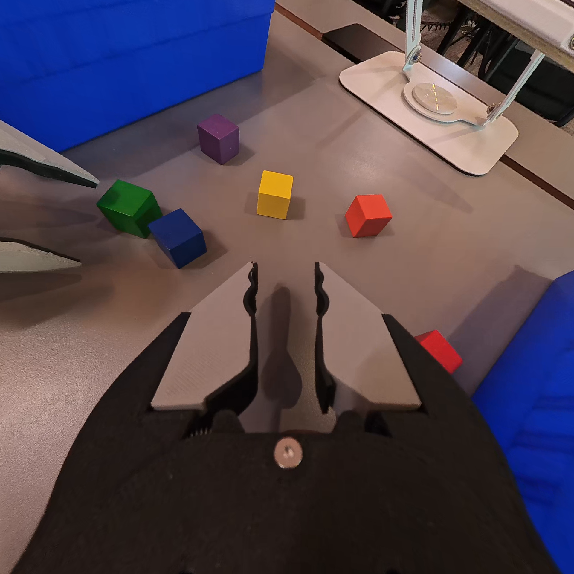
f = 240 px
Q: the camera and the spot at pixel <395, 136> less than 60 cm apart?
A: Yes.
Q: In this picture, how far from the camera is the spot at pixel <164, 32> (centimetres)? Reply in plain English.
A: From the lens, the spot at pixel <164, 32> is about 19.1 cm away.
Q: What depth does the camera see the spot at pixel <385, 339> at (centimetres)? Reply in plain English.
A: Looking through the camera, the spot at pixel <385, 339> is about 8.2 cm away.
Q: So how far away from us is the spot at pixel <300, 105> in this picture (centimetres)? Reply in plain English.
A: The spot at pixel <300, 105> appears at a camera distance of 28.1 cm.
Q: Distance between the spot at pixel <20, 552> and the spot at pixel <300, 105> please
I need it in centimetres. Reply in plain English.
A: The spot at pixel <20, 552> and the spot at pixel <300, 105> are 39.6 cm apart.
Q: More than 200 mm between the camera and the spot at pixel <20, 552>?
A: No.
